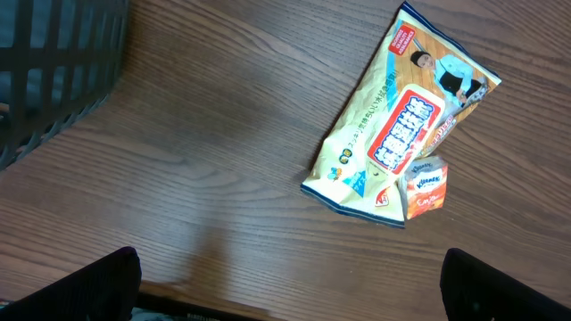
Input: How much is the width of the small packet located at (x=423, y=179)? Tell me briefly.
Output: I'd estimate 2.1 in.
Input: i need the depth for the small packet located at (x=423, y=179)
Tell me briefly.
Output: Looks like 13.5 in.
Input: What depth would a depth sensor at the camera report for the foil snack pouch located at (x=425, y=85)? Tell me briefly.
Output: 12.7 in.
